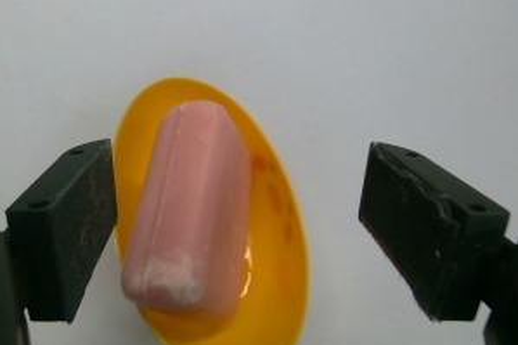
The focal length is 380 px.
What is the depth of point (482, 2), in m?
0.291
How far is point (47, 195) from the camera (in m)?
0.078
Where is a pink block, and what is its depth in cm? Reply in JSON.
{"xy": [182, 266], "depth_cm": 11.3}
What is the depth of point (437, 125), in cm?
23.8
